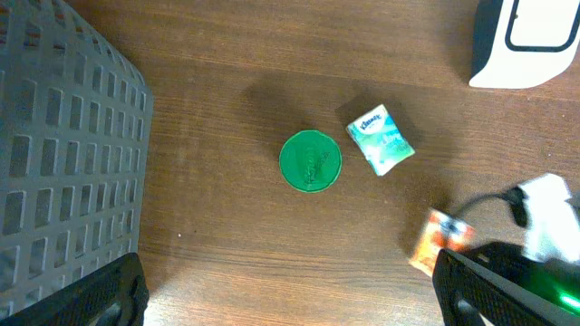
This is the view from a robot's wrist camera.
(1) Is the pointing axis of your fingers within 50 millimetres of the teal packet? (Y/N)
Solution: N
